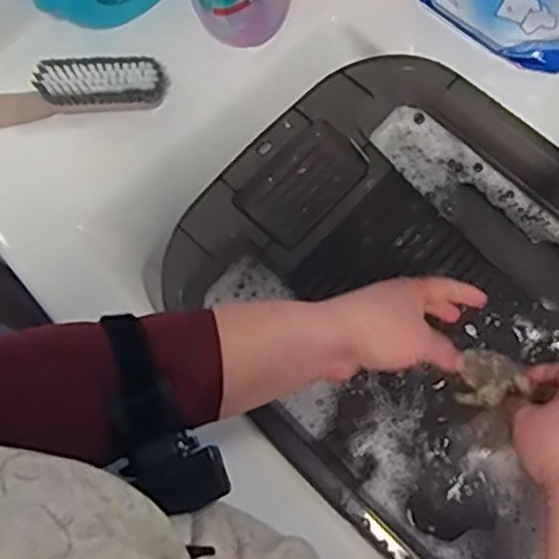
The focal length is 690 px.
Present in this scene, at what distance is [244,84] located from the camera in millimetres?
630

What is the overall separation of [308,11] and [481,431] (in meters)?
0.411

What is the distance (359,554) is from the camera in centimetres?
51.9

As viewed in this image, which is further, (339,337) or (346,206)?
(346,206)

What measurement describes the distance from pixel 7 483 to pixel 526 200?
49.3 cm

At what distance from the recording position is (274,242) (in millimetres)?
592

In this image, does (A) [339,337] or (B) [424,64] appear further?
(B) [424,64]

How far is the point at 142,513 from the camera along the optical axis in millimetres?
309

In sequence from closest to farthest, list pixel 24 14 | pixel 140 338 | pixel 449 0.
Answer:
pixel 140 338 → pixel 449 0 → pixel 24 14

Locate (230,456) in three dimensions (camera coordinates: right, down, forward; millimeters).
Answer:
(-35, 127, 527)

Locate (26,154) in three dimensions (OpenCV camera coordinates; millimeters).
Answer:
(-235, -119, 652)

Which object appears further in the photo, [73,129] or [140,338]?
[73,129]

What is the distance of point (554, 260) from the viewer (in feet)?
1.933

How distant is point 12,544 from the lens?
228mm

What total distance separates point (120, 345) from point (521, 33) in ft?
1.386

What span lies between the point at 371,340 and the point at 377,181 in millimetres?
202

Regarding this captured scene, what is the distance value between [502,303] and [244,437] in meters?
0.242

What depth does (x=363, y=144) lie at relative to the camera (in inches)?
23.61

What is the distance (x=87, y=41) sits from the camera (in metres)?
0.710

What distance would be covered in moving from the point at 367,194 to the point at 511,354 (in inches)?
7.03

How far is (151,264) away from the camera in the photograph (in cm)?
63.8

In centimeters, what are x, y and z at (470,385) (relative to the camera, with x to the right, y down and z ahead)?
(15.7, 8.5, 57.5)

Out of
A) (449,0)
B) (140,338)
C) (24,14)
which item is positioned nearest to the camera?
(140,338)
